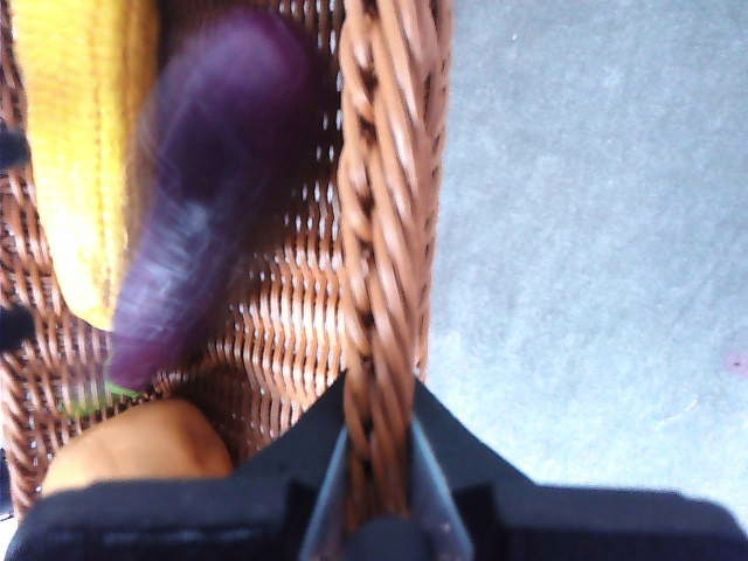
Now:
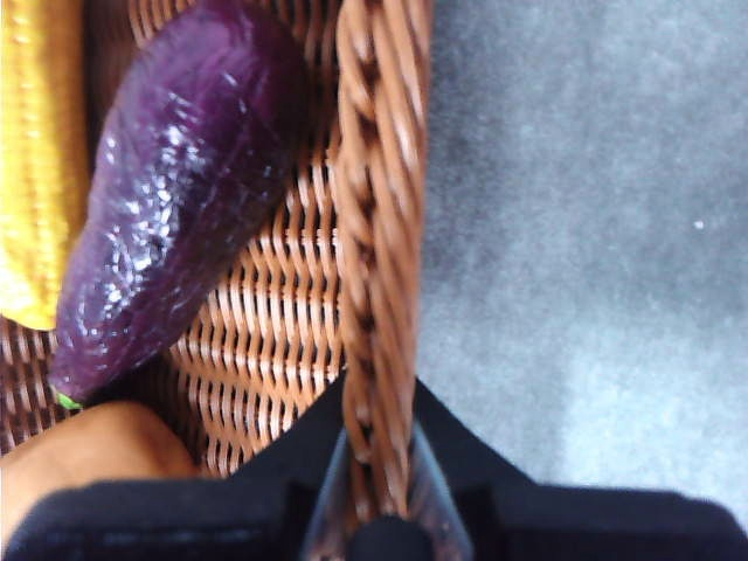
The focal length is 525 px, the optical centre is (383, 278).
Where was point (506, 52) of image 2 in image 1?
out of view
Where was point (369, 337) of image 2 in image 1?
moved
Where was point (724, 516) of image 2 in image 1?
on the gripper
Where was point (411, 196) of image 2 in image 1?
moved
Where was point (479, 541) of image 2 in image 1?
on the gripper
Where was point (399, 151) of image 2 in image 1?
moved
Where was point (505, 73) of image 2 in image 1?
out of view
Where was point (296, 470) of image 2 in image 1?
on the gripper
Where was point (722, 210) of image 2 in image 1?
out of view
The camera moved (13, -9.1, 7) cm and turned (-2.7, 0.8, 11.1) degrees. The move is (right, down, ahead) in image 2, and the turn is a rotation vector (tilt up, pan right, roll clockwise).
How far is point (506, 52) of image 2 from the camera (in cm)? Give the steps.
Same point in image 1: out of view, so can't triangulate
Depth ≈ 13.4 cm
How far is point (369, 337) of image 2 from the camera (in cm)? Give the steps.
Same point in image 1: it moved, so can't triangulate
Depth ≈ 9.3 cm
